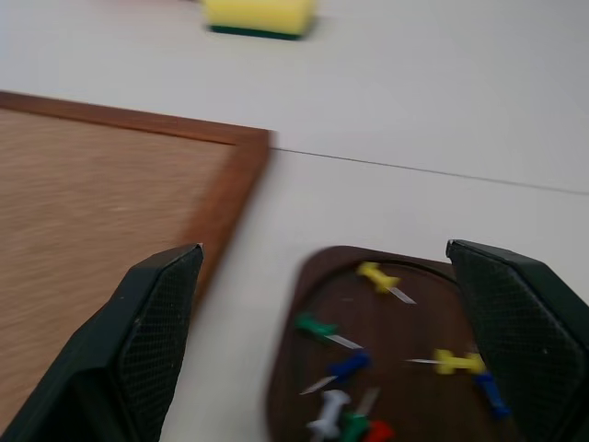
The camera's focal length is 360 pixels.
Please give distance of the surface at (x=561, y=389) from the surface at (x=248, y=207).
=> ~15.0 cm.
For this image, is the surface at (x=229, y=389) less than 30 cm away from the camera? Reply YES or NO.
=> YES.
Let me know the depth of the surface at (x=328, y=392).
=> ~12.3 cm.
